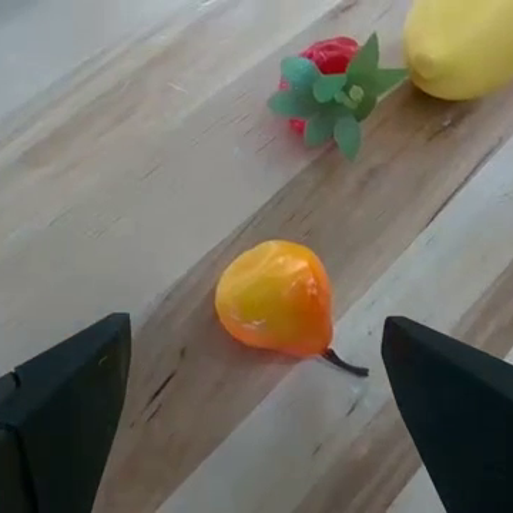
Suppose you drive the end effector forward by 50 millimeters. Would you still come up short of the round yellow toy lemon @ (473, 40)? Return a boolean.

true

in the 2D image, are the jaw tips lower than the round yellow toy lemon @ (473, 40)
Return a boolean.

True.

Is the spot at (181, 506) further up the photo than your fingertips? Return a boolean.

False.

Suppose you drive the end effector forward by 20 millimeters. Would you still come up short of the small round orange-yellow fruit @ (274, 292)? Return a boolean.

false

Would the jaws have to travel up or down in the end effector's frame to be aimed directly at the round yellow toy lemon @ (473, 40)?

It's up in the gripper's frame.

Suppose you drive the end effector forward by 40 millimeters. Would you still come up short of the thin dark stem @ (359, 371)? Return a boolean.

false

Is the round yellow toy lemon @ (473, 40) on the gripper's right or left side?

Easy: right.

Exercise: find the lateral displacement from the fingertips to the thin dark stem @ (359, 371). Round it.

From here, 3 centimeters right.

